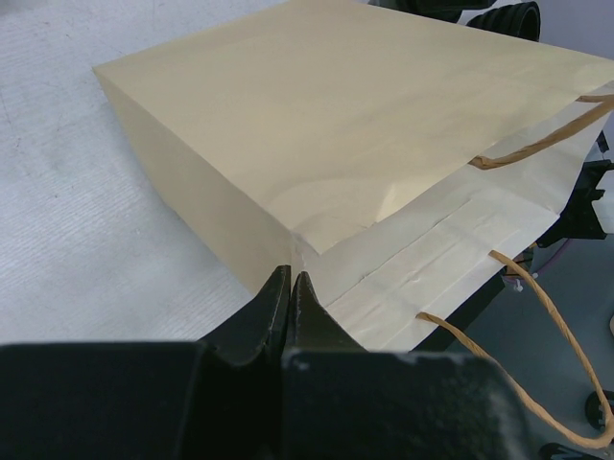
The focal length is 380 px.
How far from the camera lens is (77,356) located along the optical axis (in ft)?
0.107

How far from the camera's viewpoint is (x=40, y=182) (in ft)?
1.038

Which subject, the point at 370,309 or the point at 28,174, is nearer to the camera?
the point at 370,309

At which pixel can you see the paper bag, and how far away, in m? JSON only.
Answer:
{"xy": [336, 125], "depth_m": 0.173}

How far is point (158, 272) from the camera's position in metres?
0.354

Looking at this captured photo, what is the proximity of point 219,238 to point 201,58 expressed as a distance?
130 millimetres

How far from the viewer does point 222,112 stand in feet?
0.641

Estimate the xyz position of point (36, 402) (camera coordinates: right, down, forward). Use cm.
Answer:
(-2.2, 1.4, 3.0)

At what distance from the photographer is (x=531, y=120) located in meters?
0.161

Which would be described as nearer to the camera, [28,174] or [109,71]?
[109,71]

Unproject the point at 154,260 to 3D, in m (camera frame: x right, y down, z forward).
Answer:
(-0.141, 0.024, 0.353)

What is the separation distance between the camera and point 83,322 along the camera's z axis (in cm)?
32.7

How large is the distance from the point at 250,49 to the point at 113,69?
10.1 cm

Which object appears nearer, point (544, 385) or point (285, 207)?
point (285, 207)

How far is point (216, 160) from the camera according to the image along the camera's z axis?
0.543ft

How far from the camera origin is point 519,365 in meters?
0.562

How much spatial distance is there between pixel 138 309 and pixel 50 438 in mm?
348

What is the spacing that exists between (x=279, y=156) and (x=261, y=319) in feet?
0.286
